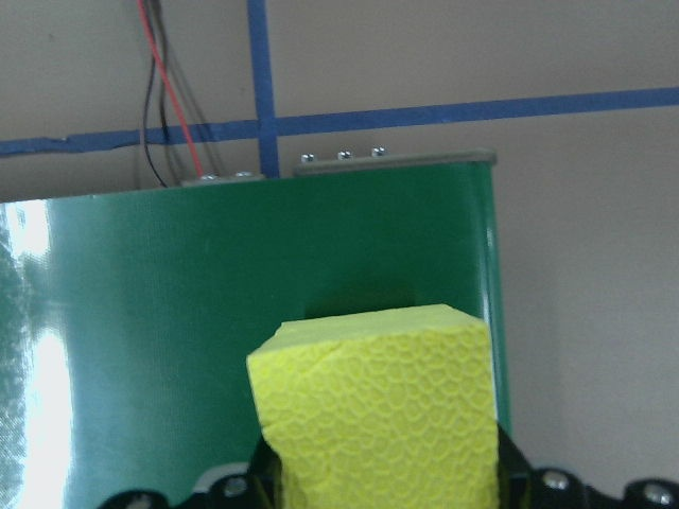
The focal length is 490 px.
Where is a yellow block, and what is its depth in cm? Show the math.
Location: (376, 402)
Edges: (260, 421), (493, 404)
Size in the image = √((493 - 260)² + (421 - 404)²) = 234 px
Real size ≈ 6.1 cm
Distance = focal length · real size / size in the image = 490 · 6.1 / 234 = 12.8 cm
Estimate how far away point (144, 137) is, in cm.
26.1
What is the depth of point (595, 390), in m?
0.259
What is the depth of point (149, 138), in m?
0.261
